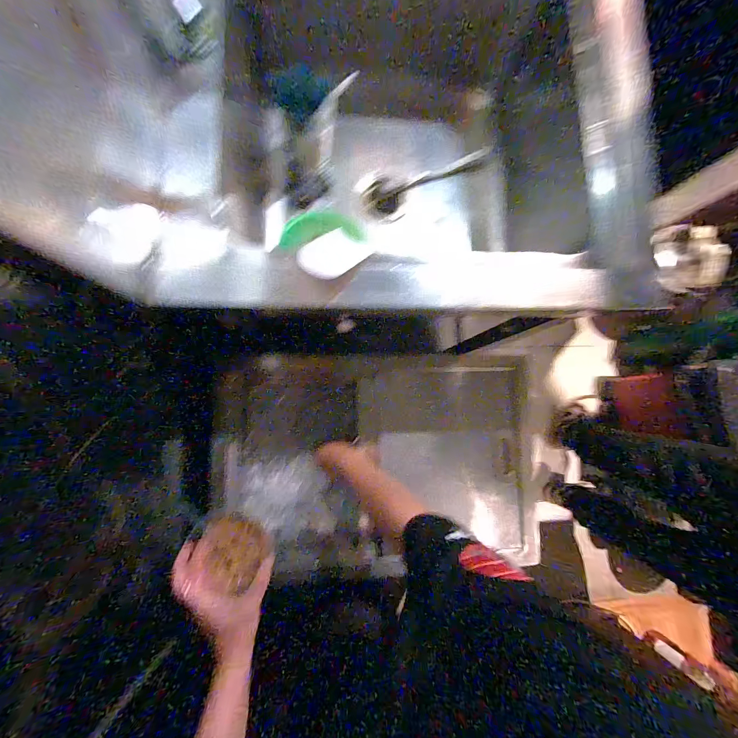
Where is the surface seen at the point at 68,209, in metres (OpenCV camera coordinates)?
(-0.269, -0.142, 0.290)

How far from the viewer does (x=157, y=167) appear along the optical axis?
15.03 inches

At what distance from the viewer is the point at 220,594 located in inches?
16.82

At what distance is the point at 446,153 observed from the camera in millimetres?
679

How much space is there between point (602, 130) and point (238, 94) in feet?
1.829

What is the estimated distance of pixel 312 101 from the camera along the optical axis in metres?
0.599

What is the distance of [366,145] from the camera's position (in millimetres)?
670

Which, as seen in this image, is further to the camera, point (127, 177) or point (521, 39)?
point (521, 39)

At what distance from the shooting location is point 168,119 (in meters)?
0.389

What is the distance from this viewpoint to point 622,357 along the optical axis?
50.63 inches

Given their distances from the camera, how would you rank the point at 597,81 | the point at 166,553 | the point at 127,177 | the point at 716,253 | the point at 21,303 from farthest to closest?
the point at 716,253
the point at 597,81
the point at 166,553
the point at 127,177
the point at 21,303

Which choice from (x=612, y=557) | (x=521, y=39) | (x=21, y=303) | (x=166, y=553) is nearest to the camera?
(x=21, y=303)

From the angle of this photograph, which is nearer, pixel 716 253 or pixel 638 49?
pixel 638 49

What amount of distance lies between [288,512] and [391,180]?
0.732m

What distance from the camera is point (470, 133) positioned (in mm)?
655

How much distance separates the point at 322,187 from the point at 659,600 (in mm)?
1751

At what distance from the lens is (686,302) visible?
103.0 centimetres

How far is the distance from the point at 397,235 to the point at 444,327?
9.31 inches

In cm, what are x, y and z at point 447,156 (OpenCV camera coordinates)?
(16.5, -44.5, 68.2)

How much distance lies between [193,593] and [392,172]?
2.665 feet

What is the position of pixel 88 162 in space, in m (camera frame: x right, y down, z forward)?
(-0.264, -0.194, 0.306)

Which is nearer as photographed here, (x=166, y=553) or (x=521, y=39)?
(x=166, y=553)

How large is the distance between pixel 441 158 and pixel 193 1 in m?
0.485
